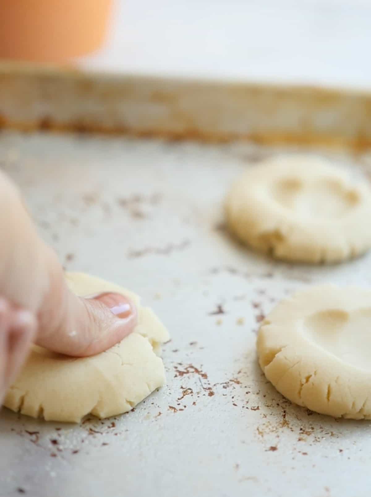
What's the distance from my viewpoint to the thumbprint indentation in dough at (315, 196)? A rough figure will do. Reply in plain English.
By my estimate, the thumbprint indentation in dough at (315, 196) is 409 mm from the camera.
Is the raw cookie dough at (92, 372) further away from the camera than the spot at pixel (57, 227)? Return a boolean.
false
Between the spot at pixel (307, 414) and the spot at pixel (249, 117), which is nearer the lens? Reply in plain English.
Between the spot at pixel (249, 117) and the spot at pixel (307, 414), the one more in the foreground is the spot at pixel (307, 414).
